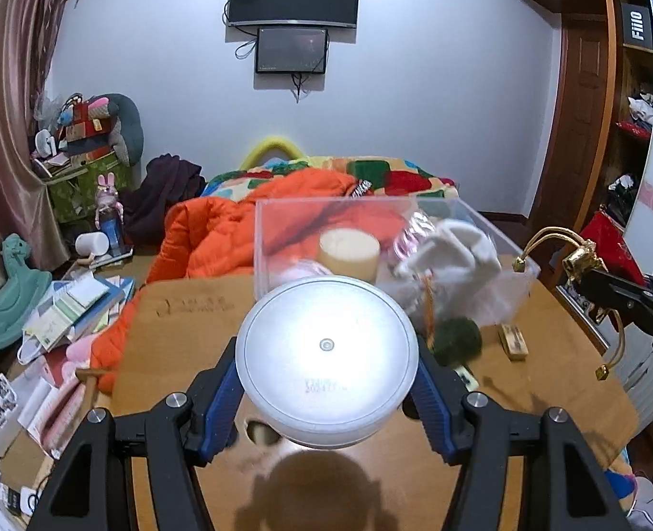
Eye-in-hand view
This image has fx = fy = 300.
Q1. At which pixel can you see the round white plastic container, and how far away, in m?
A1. <326, 362>, 0.091 metres

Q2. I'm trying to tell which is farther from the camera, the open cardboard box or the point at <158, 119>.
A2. Open cardboard box not visible.

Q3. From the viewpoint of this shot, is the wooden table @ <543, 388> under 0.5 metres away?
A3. Yes.

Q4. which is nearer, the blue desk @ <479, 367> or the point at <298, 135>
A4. Not in frame.

